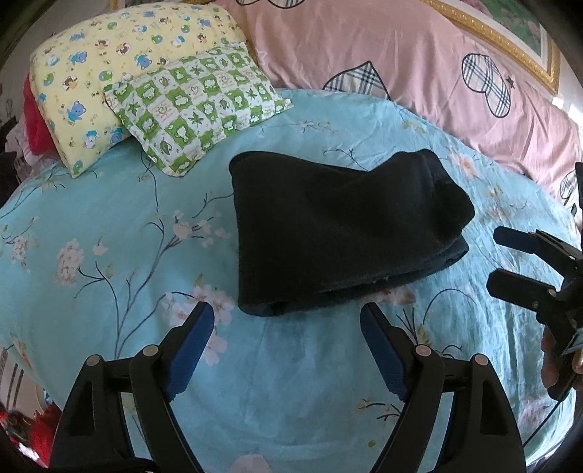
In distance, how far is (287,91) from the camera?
1.519 feet

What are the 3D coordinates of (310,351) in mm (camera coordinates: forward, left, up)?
(153, -18, -80)

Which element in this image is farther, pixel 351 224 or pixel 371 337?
pixel 351 224

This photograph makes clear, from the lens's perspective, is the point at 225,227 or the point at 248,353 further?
the point at 225,227

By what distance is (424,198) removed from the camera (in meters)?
0.179

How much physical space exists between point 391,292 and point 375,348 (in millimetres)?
116

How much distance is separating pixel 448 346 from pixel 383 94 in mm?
553

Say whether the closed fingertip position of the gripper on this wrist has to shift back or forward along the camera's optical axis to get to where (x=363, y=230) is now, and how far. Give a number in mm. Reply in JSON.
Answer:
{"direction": "forward", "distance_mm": 25}

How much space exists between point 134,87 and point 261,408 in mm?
457

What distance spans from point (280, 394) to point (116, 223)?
263 mm

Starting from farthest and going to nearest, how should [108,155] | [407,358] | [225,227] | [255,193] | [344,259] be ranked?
[108,155] > [225,227] > [255,193] > [344,259] > [407,358]

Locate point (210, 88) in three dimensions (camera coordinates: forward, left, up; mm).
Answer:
(319, 139, 283)

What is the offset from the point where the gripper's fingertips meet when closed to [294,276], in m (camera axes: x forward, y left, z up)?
(0.003, -0.005, 0.015)

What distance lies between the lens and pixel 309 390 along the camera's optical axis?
0.133m

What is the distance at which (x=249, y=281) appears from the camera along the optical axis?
0.136 metres

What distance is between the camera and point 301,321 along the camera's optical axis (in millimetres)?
168

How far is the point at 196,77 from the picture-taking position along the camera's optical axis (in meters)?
0.300

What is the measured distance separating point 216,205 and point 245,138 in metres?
0.181

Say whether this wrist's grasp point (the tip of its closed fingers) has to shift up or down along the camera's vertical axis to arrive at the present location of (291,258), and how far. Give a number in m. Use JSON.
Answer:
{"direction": "up", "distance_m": 0.026}

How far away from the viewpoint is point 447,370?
5.6 centimetres

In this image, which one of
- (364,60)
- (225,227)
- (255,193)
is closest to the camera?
(255,193)

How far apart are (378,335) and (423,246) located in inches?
4.09

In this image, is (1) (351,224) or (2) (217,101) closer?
(1) (351,224)

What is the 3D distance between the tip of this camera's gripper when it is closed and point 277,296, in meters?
0.006

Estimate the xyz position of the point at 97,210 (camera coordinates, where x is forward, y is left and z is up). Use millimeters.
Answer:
(232, 268, 48)

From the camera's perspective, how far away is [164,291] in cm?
17.6

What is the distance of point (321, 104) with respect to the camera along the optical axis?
0.444 meters
